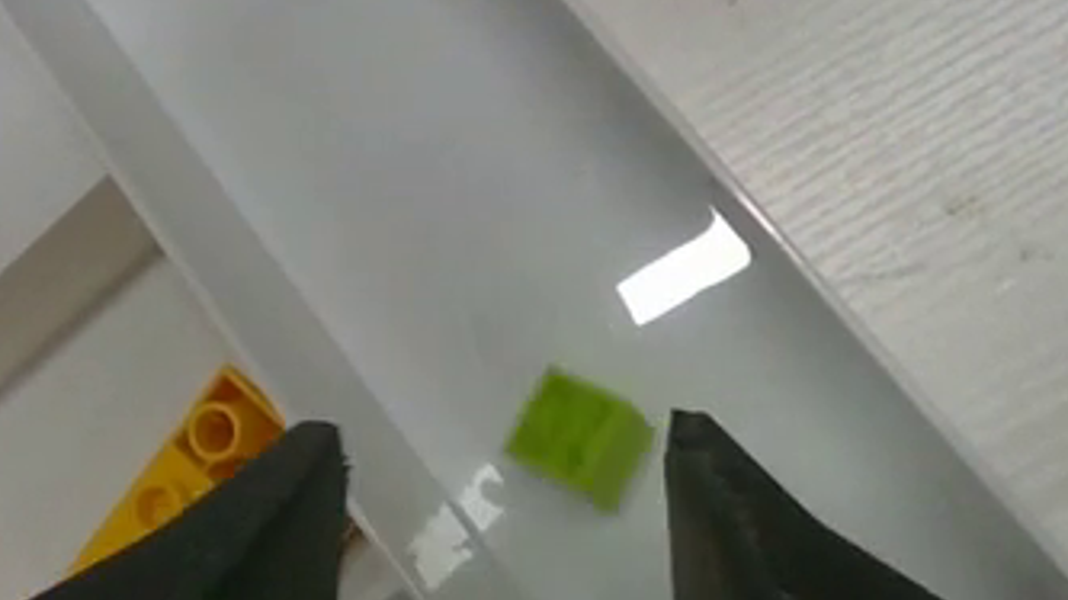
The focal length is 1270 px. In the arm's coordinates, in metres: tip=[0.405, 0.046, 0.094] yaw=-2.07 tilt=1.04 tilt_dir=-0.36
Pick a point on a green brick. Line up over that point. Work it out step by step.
Green brick: at (582, 434)
Where the gripper would land: (610, 454)
Error right in the picture ~ -0.005 m
Error up in the picture ~ 0.003 m
Picture right, in the arm's axes = (cos(yaw), sin(yaw)) = (cos(-2.07), sin(-2.07)) = (-0.479, -0.878)
Picture up, in the arm's axes = (-sin(yaw), cos(yaw)) = (0.878, -0.479)
Move = error right * picture right + error up * picture up = -0.005 * (-0.479, -0.878) + 0.003 * (0.878, -0.479) = (0.005, 0.003) m
New position = tip + move = (0.405, 0.046) + (0.005, 0.003) = (0.410, 0.049) m
Length of the move = sqrt(0.005**2 + 0.003**2) = 0.006 m
Already lined up (within 0.02 m)? 0.006 < 0.02, so yes
